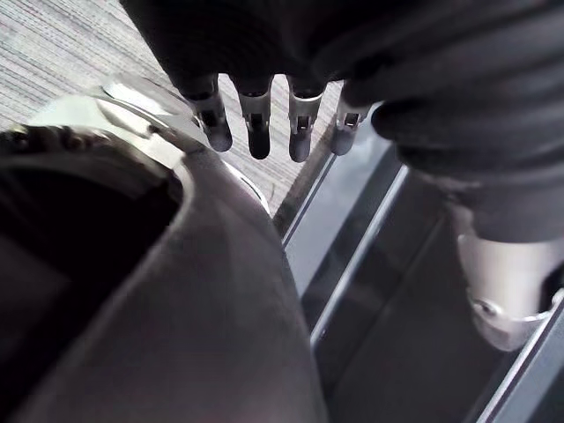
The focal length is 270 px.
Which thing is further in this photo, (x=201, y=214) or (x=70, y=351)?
(x=201, y=214)

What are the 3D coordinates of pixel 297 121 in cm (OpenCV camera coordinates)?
(0.4, -5.1, 13.7)

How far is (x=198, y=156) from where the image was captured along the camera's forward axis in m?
0.17

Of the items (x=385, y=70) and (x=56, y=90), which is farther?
(x=56, y=90)

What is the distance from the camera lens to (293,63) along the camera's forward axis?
75 millimetres

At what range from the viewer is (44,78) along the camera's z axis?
18.50 inches

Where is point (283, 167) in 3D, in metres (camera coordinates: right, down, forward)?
(-0.017, -0.131, 0.668)

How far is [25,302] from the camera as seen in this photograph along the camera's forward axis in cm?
6.8

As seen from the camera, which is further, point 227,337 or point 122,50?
point 122,50

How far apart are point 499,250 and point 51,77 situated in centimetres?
68.2

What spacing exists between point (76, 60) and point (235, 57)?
60.2 centimetres

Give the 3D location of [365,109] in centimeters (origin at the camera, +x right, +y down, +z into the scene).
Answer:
(3.3, -4.8, 11.6)

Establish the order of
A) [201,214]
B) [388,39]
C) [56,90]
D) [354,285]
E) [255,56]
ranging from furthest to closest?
1. [354,285]
2. [56,90]
3. [201,214]
4. [255,56]
5. [388,39]

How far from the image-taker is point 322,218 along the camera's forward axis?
0.58 meters

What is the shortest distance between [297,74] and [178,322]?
80 millimetres

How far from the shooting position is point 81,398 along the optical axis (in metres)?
0.05

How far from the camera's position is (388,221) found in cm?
63.7

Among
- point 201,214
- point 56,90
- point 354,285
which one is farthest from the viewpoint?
point 354,285

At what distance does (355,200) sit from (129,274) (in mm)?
552

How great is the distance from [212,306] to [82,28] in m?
0.64

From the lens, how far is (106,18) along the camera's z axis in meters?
0.48

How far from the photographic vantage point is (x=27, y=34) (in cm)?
44.6
